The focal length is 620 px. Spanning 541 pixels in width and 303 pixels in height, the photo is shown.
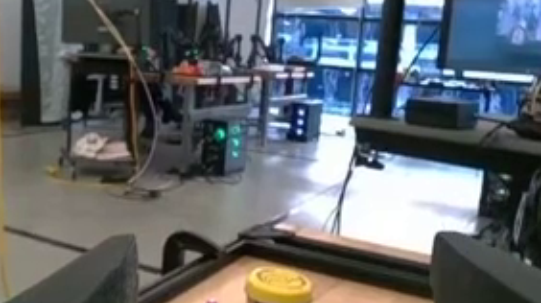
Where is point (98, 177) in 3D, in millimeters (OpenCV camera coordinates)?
(-1324, 198, 4695)

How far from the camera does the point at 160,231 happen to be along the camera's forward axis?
3577 millimetres

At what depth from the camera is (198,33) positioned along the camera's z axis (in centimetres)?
550.8

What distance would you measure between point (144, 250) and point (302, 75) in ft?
9.065

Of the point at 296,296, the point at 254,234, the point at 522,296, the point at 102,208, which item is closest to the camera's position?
the point at 522,296

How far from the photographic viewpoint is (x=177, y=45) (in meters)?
5.249

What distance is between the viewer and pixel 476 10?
1122 millimetres

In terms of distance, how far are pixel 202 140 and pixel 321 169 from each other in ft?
3.352

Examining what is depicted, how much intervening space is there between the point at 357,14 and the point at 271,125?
1289 mm

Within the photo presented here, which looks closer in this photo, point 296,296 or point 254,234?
point 296,296

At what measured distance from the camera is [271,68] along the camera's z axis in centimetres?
550.2

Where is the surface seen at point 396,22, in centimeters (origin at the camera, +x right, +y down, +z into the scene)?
(25.4, -26.6, 129.4)

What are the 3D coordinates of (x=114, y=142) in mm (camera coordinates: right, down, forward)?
(-1296, -72, 5051)

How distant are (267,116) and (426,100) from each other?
14.855 feet

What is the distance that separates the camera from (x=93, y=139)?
512.1cm

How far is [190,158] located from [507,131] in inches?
158.62

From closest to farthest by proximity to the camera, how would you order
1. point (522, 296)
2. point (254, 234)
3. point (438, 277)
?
point (522, 296)
point (438, 277)
point (254, 234)

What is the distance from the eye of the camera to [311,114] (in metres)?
5.716

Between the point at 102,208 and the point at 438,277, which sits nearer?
the point at 438,277

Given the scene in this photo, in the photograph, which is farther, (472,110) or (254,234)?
(472,110)

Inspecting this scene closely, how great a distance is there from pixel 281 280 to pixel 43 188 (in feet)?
13.340

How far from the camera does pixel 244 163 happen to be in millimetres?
5408

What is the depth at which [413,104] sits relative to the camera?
126.7cm
